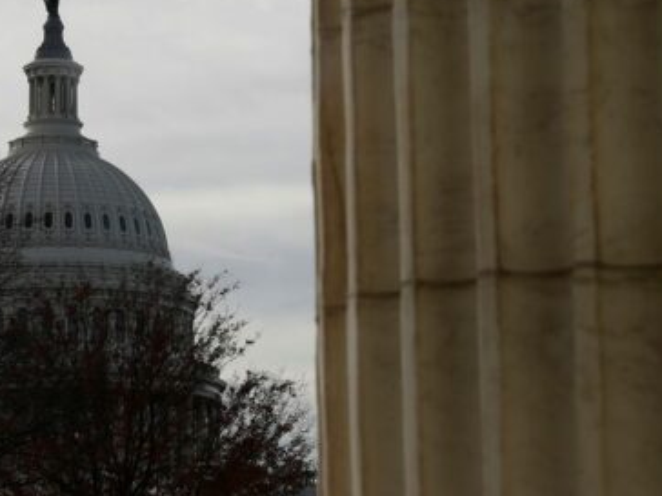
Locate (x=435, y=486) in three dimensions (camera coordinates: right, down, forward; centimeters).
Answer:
(35, 81, 889)

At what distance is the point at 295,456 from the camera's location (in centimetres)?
5190

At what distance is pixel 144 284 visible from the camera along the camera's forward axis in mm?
58443

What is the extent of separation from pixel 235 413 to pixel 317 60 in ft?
139

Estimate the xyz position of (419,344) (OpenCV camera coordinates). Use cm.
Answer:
(30, 33, 896)

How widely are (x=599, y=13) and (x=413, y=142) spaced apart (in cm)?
79

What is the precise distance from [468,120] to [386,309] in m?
0.73

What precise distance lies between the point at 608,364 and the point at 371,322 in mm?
952

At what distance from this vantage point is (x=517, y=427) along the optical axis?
28.7 feet

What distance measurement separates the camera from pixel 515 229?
884 centimetres

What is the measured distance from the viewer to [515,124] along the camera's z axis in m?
8.91

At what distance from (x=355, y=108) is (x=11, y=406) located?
30502 mm

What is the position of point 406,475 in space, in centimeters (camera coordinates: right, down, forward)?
(26, 78, 900)

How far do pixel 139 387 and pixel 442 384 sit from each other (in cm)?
3861

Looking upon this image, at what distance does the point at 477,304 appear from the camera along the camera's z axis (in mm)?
8866

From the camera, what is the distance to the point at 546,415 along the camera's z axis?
28.7 ft

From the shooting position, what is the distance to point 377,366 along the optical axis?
916 cm

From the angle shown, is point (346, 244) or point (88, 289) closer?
point (346, 244)

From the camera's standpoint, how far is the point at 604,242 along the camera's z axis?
872cm

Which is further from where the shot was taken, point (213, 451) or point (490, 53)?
point (213, 451)

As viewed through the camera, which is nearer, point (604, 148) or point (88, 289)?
point (604, 148)
